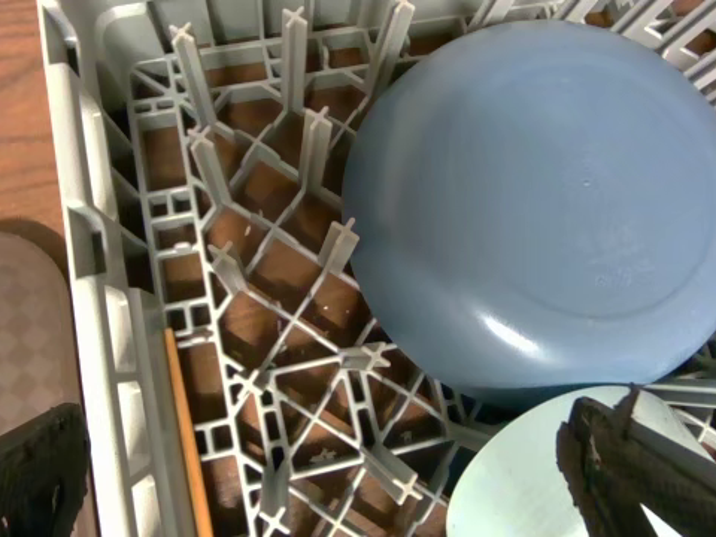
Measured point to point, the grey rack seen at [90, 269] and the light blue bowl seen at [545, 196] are 19cm apart.
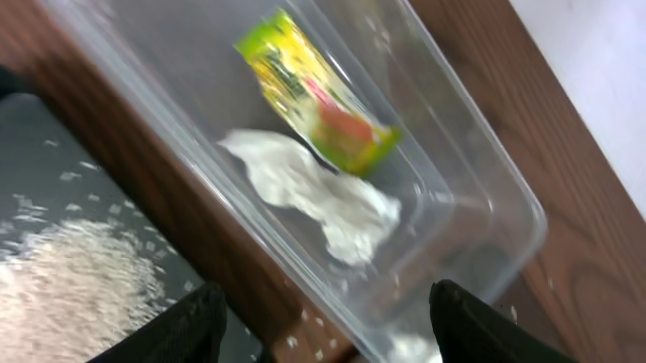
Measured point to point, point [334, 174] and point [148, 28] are 16cm apart.
